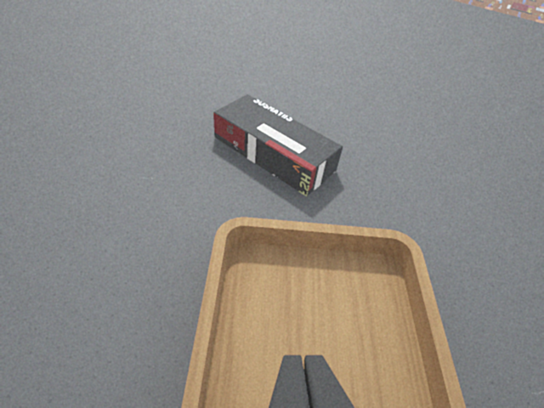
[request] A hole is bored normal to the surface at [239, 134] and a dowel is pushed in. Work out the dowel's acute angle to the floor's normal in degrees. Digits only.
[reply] 90
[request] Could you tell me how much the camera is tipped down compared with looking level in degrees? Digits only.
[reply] 47
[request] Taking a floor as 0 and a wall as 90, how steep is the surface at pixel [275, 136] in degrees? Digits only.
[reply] 0
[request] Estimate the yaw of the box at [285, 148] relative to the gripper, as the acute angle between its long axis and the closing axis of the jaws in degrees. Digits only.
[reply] 41
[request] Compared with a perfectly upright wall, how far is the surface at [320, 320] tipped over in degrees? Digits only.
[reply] 90
